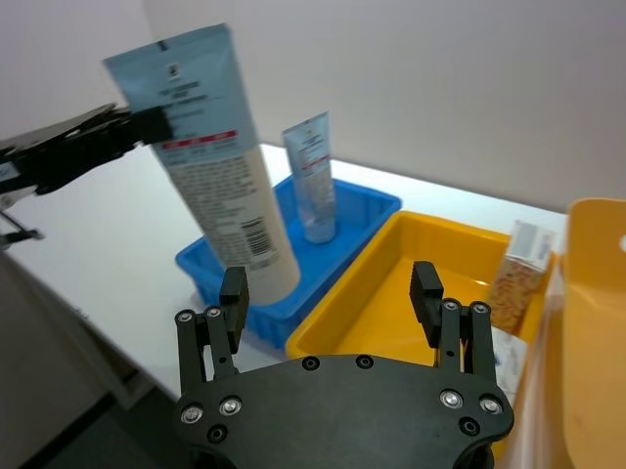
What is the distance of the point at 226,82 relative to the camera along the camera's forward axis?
7.94 inches

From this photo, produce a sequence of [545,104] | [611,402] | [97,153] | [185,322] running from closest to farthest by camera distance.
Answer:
[185,322], [97,153], [611,402], [545,104]

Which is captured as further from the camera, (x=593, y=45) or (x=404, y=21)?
(x=404, y=21)

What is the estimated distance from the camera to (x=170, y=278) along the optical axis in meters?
0.538

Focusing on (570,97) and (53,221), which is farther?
(53,221)

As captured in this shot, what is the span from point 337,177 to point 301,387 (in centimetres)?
60.8

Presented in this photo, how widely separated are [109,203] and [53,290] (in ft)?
0.716

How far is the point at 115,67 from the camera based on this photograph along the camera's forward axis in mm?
202

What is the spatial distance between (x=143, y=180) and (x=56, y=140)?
601 millimetres

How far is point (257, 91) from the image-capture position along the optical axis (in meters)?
0.762

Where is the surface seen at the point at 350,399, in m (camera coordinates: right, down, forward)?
(0.010, 0.047, 0.108)

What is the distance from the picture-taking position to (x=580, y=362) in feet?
1.176

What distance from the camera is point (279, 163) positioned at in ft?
2.544

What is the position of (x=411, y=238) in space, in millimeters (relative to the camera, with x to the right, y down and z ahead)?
(117, 7, 466)

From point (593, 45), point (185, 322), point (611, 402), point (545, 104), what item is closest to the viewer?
point (185, 322)

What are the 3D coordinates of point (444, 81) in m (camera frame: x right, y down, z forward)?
(0.179, -0.210, 0.528)

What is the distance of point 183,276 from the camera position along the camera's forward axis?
1.775 ft

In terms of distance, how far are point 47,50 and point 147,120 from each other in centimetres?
75.5

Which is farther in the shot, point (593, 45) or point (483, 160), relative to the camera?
point (483, 160)

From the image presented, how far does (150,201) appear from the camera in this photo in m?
0.708

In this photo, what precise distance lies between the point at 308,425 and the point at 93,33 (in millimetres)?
966

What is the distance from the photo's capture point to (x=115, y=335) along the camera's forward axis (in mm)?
468

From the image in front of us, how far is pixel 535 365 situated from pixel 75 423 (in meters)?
1.195
